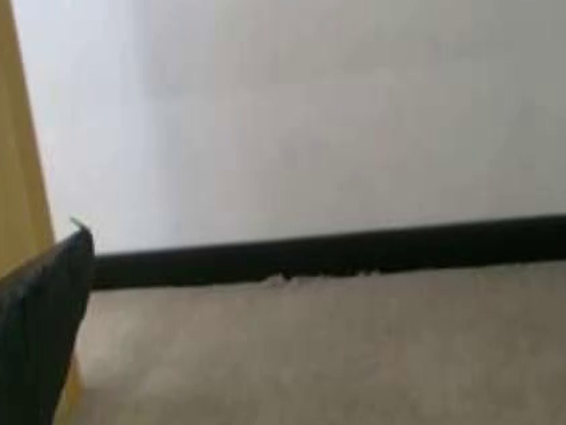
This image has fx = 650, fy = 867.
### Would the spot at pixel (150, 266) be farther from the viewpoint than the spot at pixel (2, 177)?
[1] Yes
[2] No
1

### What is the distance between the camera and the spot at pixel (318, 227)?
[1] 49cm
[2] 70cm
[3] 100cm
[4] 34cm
3

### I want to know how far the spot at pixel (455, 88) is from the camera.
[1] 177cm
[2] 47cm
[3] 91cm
3

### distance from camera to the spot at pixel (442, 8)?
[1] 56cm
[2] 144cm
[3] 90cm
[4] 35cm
3

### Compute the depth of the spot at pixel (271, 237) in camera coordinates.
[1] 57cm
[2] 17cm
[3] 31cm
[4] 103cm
4

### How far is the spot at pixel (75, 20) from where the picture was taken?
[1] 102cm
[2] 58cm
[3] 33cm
1

